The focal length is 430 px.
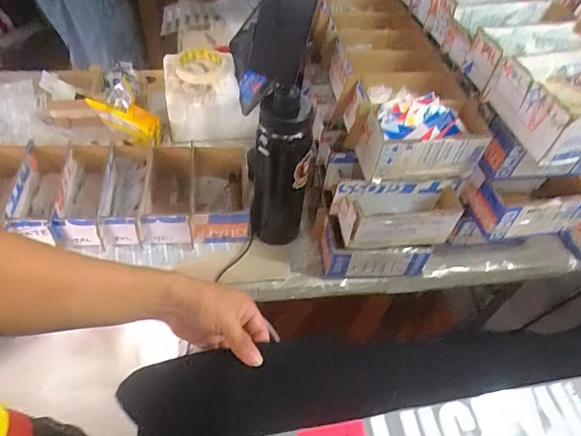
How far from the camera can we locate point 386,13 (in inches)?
31.32

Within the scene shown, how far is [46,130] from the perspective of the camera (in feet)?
2.86

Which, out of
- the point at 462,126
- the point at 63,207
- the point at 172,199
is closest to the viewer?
the point at 462,126

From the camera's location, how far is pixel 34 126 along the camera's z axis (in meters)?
0.88

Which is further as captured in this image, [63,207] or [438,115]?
[63,207]

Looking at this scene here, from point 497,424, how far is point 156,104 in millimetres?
913

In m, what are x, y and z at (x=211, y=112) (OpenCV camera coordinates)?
(-0.152, -0.204, 0.830)

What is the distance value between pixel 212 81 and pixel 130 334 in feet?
1.86

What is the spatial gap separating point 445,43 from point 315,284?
43.0 cm

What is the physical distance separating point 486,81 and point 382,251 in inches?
11.02

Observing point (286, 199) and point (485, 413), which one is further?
point (286, 199)

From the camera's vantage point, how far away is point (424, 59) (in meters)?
0.71

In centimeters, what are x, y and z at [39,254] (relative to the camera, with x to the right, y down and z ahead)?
(-22.1, 3.2, 38.1)

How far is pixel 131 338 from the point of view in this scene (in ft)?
3.11

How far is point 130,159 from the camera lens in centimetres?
75.3

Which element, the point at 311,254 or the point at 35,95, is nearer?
the point at 311,254

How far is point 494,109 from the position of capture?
23.85 inches

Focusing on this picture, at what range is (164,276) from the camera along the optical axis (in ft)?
1.49

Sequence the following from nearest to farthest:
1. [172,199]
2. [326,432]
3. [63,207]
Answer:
[326,432], [63,207], [172,199]

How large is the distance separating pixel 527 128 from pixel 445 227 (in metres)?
0.16

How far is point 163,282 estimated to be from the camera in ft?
1.49

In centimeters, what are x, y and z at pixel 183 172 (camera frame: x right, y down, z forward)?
(-20.0, -8.4, 80.6)

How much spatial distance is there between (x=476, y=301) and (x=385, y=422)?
2.352ft
